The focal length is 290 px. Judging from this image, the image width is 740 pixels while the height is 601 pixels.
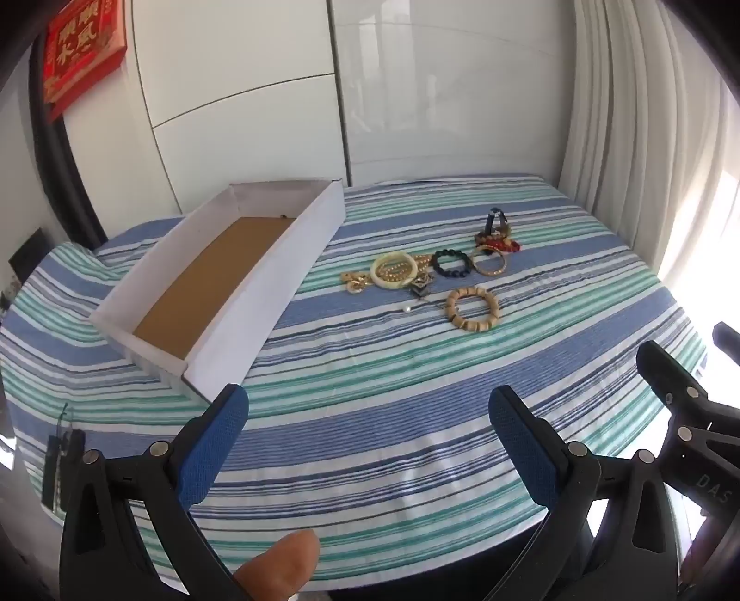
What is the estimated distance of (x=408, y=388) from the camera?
1.084ft

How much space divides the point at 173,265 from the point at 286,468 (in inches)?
18.95

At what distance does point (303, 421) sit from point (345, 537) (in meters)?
0.145

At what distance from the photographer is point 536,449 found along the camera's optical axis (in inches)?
2.60

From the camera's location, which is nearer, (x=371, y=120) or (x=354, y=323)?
(x=354, y=323)

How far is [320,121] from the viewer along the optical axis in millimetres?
609

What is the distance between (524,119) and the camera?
651mm

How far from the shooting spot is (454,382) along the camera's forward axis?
327 mm

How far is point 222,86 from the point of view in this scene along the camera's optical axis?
0.474m

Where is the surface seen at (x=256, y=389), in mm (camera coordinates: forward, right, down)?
(341, -144, 110)

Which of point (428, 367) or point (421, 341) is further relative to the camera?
point (421, 341)

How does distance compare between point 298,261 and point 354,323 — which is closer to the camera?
point 354,323

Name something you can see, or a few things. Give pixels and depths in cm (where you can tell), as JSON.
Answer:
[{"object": "long white box", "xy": [278, 273], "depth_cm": 39.9}, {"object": "pale jade bangle", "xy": [394, 271]}, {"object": "table", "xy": [416, 439], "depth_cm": 28.2}, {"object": "black bead bracelet", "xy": [452, 264]}, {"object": "gold bangle", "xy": [489, 262]}, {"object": "wooden bead bracelet", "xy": [473, 309]}]

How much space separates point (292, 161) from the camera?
0.669 m

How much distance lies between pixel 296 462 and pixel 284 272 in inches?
10.59

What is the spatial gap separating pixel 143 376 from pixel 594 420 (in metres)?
0.661

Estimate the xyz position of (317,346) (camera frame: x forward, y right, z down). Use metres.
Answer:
(0.384, -0.068, 0.056)

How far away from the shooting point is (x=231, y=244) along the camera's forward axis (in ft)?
1.924
